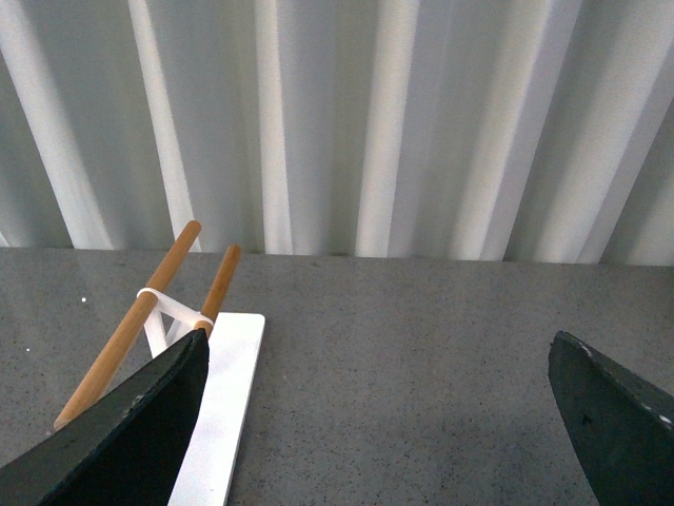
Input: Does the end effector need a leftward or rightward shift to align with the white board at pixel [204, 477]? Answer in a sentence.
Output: To center on the white board at pixel [204, 477], the arm must translate left.
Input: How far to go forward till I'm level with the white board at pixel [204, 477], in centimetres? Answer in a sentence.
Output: The approach-axis offset between the TCP and the white board at pixel [204, 477] is 13.0 cm.
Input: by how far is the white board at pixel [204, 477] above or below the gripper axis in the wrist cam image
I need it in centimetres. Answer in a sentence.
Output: In the gripper's frame, the white board at pixel [204, 477]'s up/down displacement from the approach line is 25.7 cm down.
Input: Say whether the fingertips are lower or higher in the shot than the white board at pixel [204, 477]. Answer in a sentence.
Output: In the shot, the fingertips appear higher than the white board at pixel [204, 477].
